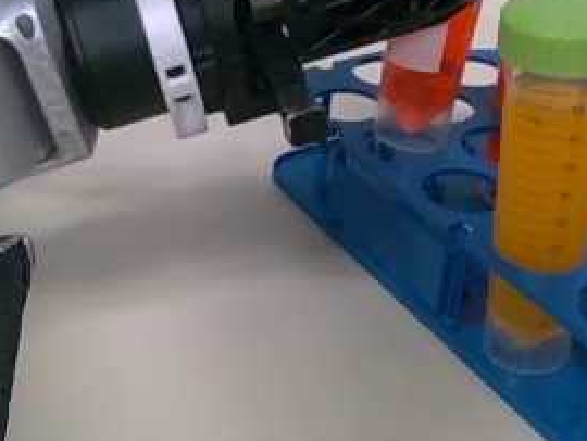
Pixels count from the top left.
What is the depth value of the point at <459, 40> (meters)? 0.297m
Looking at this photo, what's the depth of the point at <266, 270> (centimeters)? 31.7cm
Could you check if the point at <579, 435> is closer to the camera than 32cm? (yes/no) yes
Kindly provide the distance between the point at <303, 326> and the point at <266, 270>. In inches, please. 1.3in
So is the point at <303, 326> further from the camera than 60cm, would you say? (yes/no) no
